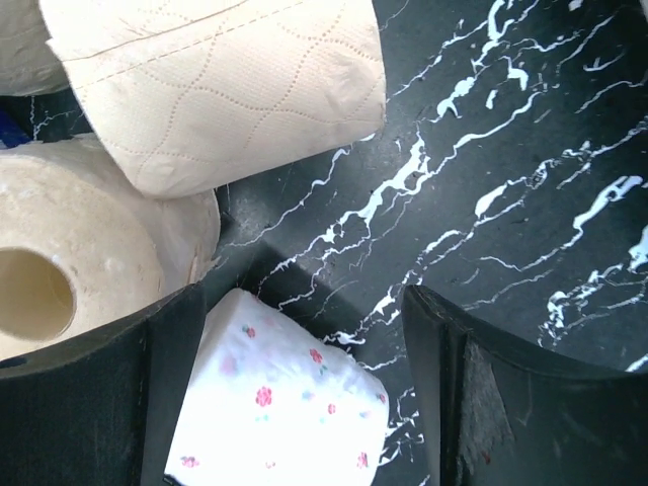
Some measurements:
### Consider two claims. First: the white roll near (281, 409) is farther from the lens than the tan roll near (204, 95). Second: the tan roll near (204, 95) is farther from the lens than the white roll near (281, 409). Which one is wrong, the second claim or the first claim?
The second claim

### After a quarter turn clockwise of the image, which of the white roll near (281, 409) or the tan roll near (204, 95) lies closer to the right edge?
The tan roll

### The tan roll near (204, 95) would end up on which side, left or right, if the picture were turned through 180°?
Right

